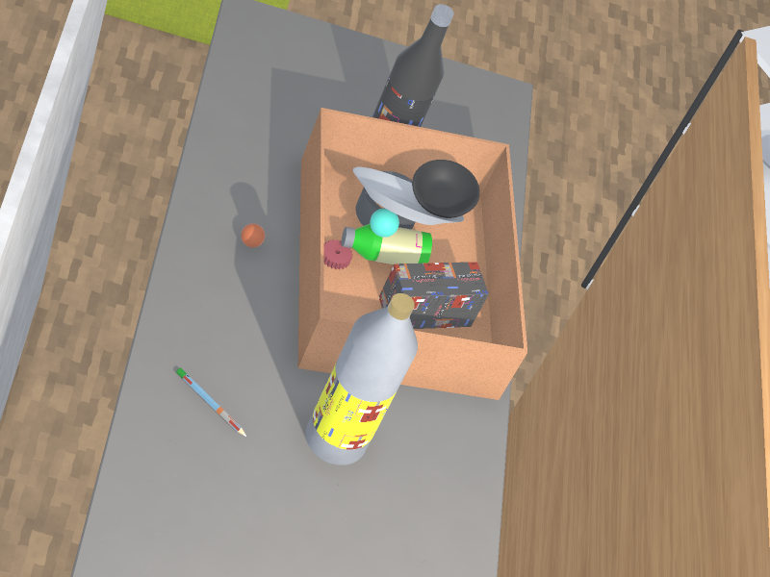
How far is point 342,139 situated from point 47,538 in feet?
3.453

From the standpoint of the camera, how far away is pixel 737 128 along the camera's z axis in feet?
8.927

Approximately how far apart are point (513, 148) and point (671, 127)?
5.579 feet

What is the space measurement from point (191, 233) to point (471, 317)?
0.430m

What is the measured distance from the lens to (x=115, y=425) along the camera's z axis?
2.255 metres

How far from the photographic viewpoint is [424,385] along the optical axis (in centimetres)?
244.0

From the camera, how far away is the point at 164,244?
2.468 meters

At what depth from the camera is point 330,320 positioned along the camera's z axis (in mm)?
2318

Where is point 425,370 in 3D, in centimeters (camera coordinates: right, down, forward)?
(5.8, 11.6, 241.2)

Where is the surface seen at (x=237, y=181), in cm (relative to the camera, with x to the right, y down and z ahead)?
(-22.4, -16.3, 258.6)

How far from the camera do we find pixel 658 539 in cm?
256.3

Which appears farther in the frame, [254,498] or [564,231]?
[564,231]

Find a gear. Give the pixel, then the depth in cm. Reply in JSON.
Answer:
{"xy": [337, 255], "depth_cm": 253.1}

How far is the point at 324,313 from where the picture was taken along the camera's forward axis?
2474 mm

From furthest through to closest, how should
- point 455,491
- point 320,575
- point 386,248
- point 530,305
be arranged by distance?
1. point 530,305
2. point 386,248
3. point 455,491
4. point 320,575

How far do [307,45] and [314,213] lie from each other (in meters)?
0.450

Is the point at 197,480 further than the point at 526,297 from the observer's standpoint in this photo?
No

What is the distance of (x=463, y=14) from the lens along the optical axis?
4449mm
